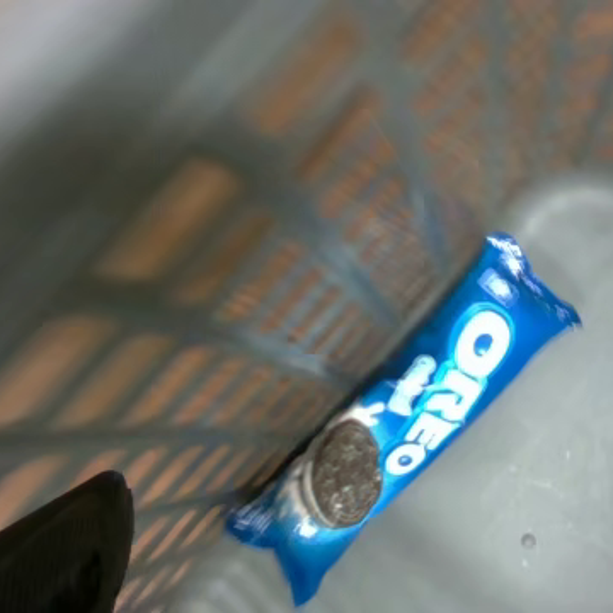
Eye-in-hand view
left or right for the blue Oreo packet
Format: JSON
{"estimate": "right"}
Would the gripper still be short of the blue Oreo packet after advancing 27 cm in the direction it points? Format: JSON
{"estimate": false}
